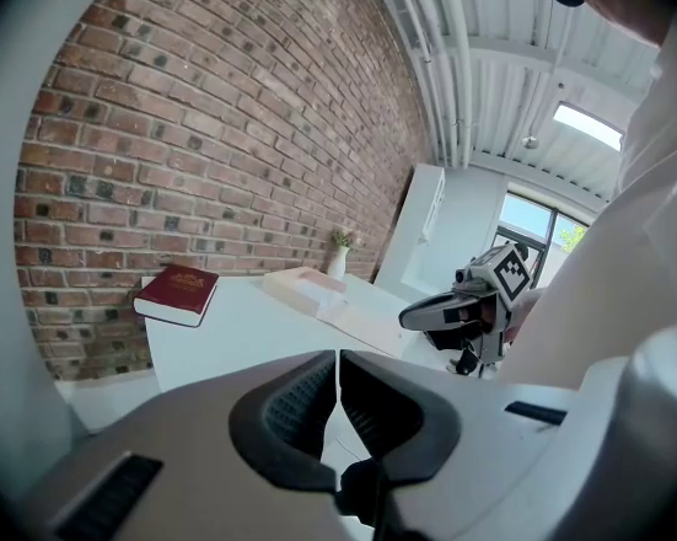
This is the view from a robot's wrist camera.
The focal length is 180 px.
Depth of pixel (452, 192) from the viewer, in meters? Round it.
2.68 m
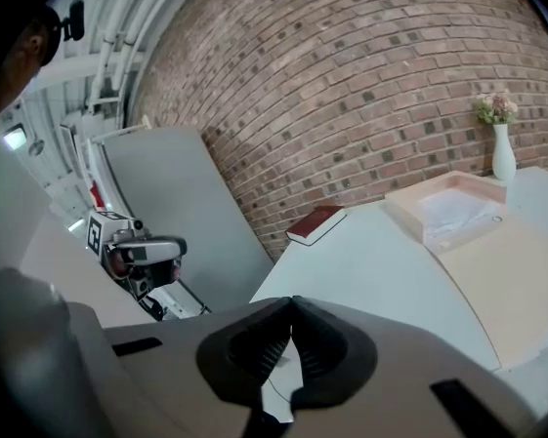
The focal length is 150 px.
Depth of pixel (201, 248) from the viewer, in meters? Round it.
0.67 m
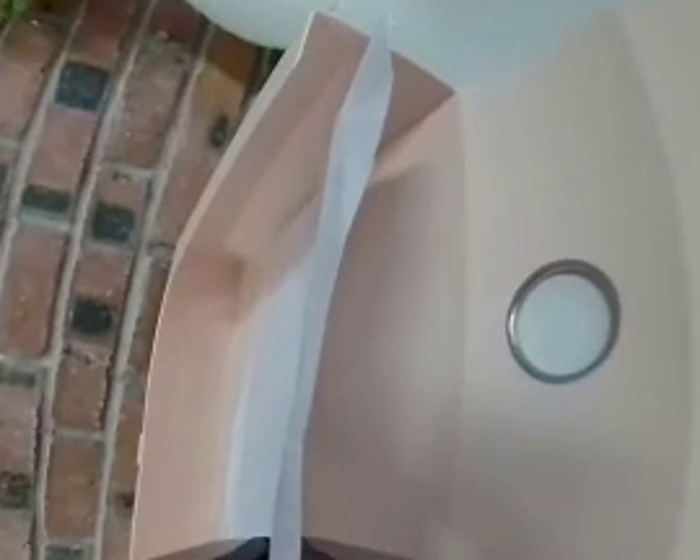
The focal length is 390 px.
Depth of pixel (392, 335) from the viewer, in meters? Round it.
0.15 m
